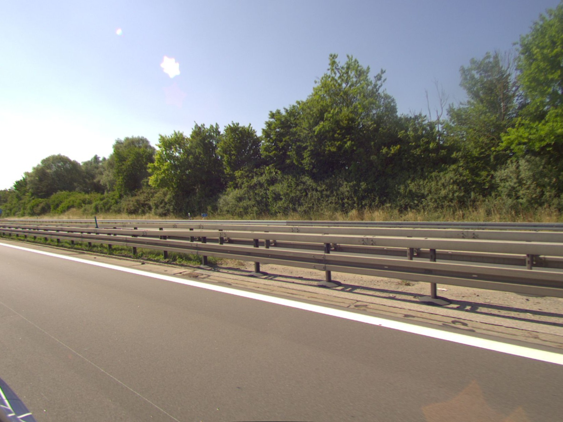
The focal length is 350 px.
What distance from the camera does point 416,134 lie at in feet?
82.8

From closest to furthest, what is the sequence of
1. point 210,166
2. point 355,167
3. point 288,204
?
point 355,167, point 288,204, point 210,166

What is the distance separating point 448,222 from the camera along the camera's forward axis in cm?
2127

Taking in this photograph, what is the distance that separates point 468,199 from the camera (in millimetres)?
21977

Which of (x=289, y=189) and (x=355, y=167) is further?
(x=289, y=189)

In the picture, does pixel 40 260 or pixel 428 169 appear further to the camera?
pixel 428 169

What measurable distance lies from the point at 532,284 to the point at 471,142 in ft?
69.8

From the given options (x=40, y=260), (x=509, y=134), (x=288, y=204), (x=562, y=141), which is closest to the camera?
(x=40, y=260)

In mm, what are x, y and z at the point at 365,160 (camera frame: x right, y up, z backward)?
(6374, 3758, -26786)

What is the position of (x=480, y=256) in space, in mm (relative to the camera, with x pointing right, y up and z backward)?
(3781, -839, -6747)

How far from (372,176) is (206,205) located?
775 inches

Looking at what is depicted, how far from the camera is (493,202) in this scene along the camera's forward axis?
20.9 meters

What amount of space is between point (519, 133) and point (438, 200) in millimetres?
5632

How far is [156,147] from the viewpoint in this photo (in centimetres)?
4183

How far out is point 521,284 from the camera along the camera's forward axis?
185 inches

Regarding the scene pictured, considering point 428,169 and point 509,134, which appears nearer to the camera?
point 509,134

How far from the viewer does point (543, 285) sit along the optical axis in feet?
14.9

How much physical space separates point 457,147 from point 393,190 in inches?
194

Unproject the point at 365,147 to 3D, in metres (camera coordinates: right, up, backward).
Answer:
(6.32, 4.69, -26.66)

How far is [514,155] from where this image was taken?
20124 mm

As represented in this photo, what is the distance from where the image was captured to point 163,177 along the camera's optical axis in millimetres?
44508

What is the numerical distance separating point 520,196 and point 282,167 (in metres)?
18.3

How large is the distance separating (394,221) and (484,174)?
19.5ft
